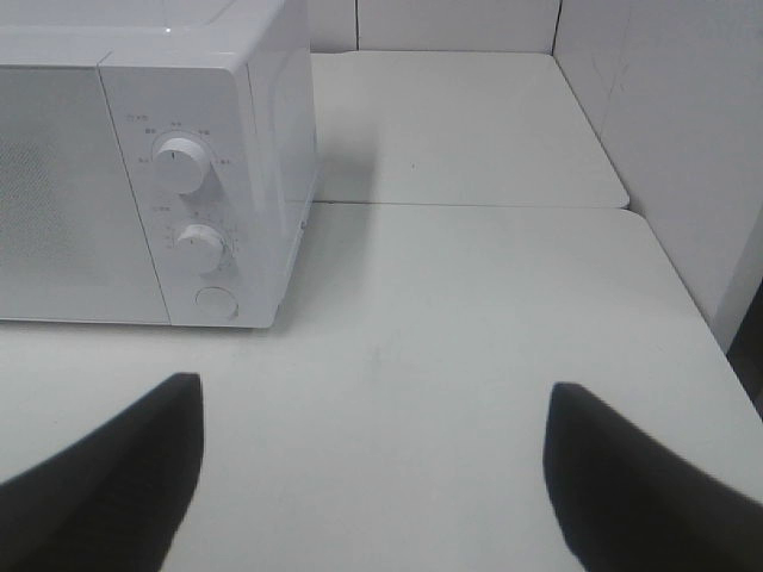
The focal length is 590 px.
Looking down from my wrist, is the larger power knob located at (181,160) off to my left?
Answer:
Yes
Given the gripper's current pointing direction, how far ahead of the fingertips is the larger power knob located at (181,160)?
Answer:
12.5 in or so.
